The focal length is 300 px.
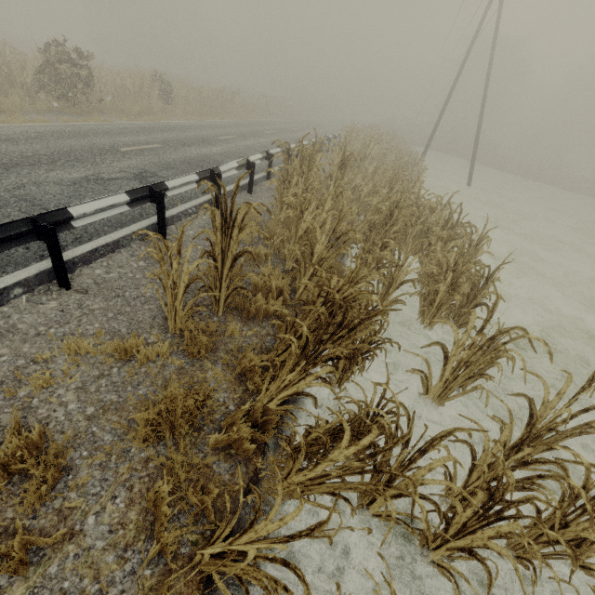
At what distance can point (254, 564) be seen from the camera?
1776 mm

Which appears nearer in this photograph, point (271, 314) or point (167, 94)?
point (271, 314)

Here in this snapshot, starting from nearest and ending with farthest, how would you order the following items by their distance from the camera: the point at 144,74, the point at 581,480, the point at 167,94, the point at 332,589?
the point at 332,589 < the point at 581,480 < the point at 144,74 < the point at 167,94

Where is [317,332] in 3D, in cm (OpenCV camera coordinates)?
(21, 37, 315)

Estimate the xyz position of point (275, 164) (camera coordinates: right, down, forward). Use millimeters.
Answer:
(-908, -5542, 12359)

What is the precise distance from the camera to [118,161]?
26.5 ft

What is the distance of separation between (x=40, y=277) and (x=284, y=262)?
12.4 ft

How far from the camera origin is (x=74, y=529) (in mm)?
2111

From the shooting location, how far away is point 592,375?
289 cm

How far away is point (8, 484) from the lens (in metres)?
2.24

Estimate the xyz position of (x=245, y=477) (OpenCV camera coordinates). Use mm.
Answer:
(-483, 1683, 2783)

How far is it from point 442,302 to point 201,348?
4199 mm

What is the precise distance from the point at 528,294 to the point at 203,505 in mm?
10008

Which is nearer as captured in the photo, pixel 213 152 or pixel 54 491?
pixel 54 491

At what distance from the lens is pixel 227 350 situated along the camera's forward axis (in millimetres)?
3764

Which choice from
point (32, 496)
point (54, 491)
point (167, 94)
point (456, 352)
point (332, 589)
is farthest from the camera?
point (167, 94)

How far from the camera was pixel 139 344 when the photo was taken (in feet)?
11.2

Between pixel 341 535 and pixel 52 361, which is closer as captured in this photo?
pixel 341 535

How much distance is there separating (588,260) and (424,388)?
15.0 m
